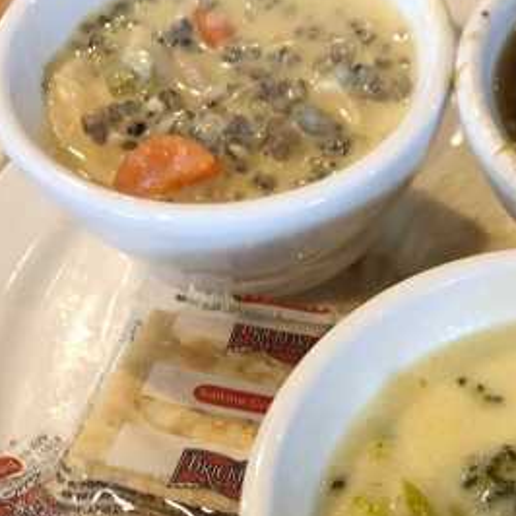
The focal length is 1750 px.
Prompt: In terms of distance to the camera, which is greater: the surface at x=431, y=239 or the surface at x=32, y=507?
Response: The surface at x=431, y=239.

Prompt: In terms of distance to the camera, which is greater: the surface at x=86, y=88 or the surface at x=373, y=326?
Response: The surface at x=86, y=88.

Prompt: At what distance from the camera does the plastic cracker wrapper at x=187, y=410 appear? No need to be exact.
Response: 35cm.

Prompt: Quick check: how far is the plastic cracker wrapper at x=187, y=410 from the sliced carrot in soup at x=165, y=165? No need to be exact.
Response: 5cm.

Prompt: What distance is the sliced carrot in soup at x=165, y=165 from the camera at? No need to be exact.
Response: 36cm.

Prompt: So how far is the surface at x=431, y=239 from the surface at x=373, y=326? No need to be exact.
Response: 8cm.

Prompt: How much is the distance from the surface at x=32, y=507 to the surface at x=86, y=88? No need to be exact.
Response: 10cm.

